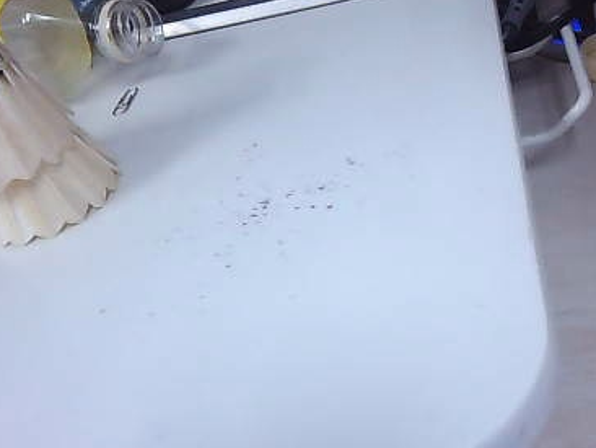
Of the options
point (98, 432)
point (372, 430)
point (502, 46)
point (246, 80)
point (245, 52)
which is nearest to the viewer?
point (372, 430)

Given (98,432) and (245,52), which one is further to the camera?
(245,52)

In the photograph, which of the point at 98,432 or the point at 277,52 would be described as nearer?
the point at 98,432

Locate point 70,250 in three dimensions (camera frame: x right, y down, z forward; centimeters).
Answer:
(-8.9, 1.1, 30.3)

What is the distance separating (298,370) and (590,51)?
282 millimetres

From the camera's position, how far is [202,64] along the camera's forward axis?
41.4cm

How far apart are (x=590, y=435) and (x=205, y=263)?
0.142 m

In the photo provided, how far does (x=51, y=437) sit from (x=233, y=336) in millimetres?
59

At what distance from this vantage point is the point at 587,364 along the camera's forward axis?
0.824 ft

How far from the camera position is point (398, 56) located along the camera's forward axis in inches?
13.74

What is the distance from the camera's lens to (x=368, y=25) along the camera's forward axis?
1.276ft

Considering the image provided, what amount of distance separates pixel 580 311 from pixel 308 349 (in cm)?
11.7

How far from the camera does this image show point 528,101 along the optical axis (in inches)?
15.81

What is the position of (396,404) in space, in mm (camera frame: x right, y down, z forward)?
(25, 47, 189)

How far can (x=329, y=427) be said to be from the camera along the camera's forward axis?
0.191m

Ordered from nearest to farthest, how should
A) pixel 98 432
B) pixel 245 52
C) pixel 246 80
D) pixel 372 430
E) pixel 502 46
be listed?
pixel 372 430 → pixel 98 432 → pixel 502 46 → pixel 246 80 → pixel 245 52

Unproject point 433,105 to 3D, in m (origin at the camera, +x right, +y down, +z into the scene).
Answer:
(0.056, -0.049, 0.303)

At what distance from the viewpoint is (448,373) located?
0.629ft

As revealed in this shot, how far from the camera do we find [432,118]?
0.972 feet

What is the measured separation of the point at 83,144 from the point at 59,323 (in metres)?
0.088

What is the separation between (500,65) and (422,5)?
0.300 ft

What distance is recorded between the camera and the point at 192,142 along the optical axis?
344 millimetres

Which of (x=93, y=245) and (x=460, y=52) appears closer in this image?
(x=93, y=245)
